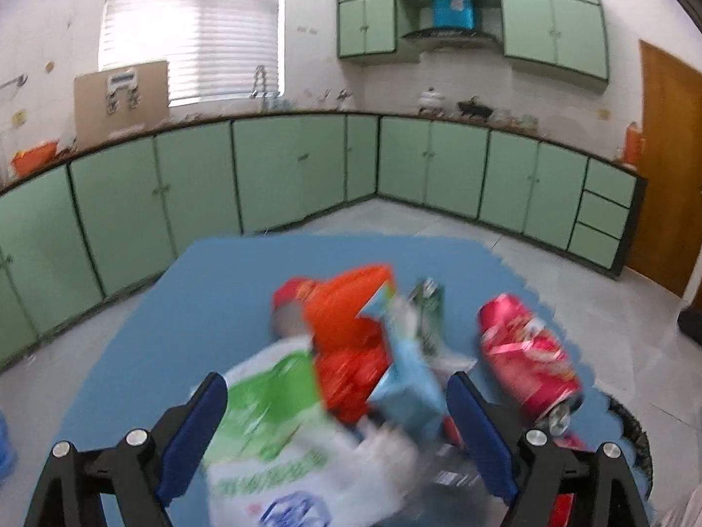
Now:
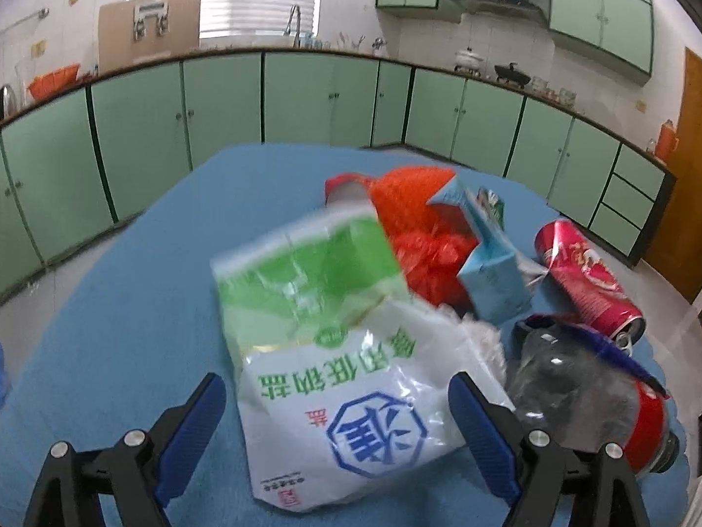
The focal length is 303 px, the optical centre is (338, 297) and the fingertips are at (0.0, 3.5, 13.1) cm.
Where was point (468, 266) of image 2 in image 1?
[379, 387]
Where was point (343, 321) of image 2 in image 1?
[277, 441]
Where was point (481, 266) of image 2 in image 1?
[386, 391]
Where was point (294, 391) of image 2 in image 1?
[241, 491]
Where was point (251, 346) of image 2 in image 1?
[214, 458]
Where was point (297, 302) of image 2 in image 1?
[246, 426]
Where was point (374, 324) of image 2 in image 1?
[298, 443]
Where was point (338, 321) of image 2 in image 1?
[273, 441]
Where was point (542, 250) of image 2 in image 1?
[482, 330]
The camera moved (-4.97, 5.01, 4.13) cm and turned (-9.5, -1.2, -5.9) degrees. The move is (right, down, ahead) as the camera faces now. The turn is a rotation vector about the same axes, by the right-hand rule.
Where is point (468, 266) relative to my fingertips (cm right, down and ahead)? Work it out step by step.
Same point in image 1: (379, 387)
Lens distortion: too large to triangulate
Depth by eye ≈ 16.2 cm
Right of the camera ≈ 7.5 cm
Down from the camera ≈ -1.8 cm
From the fingertips = (right, down, depth) - fingertips = (7.5, -1.8, 16.2) - (0.0, 3.5, 13.1) = (7.5, -5.3, 3.1) cm
Would the fingertips close on that exact spot? no
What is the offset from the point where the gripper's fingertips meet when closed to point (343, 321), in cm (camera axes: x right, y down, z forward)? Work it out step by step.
Same point in image 1: (277, 441)
Lens distortion: too large to triangulate
Depth by eye ≈ 15.3 cm
Right of the camera = (x - centre x) * depth / focal length = (343 - 338) * 15.3 / 303 = 0.3 cm
Down from the camera = (y - centre y) * depth / focal length = (321 - 297) * 15.3 / 303 = 1.2 cm
From the fingertips = (right, down, depth) - fingertips = (0.3, 1.2, 15.3) - (0.0, 3.5, 13.1) = (0.3, -2.3, 2.2) cm
Would the fingertips close on that exact spot? no
